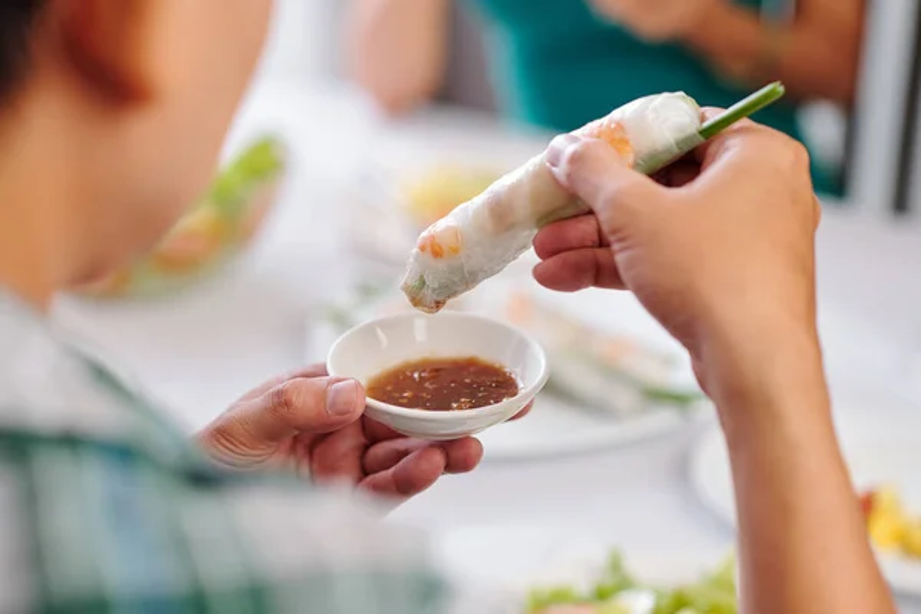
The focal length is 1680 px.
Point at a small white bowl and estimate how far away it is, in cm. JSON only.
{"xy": [439, 343], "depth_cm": 65.6}
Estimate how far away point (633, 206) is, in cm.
54.0
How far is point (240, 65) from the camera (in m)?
0.559
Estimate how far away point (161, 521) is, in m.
0.462
